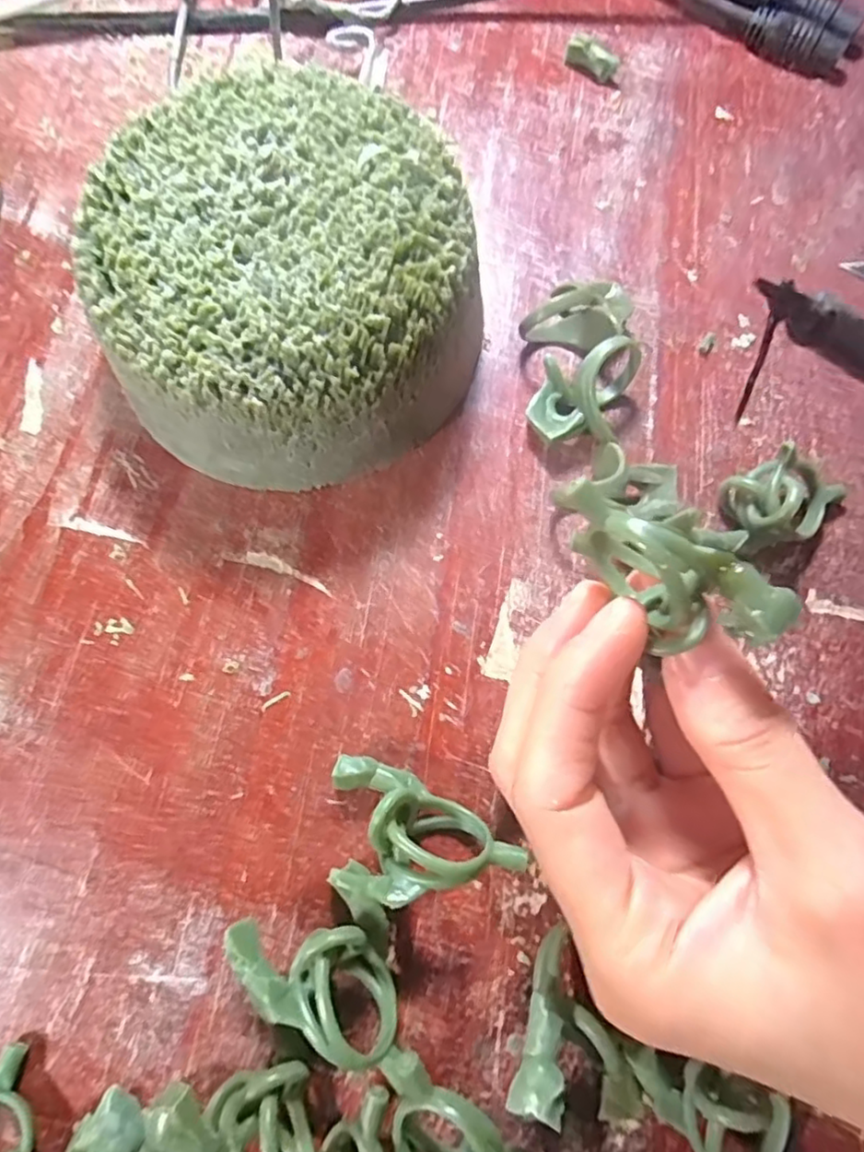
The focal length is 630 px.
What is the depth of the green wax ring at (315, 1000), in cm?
14.9
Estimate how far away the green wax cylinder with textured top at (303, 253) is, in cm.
17.7
